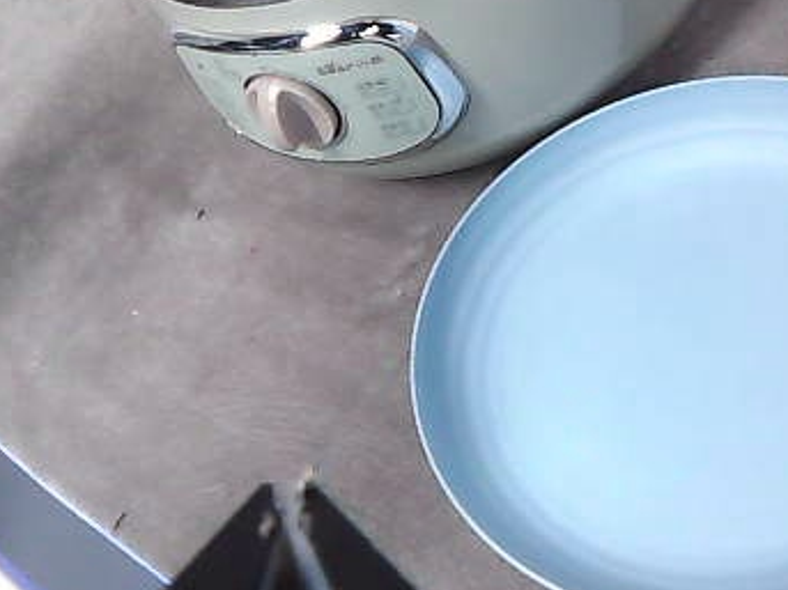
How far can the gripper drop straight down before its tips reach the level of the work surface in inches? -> Approximately 9.7 in.
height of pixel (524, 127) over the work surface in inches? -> Approximately 1.4 in.
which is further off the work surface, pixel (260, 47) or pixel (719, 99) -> Pixel (260, 47).
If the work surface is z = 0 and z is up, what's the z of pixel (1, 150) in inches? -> Approximately 0.0 in.
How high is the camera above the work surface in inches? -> Approximately 14.2 in.
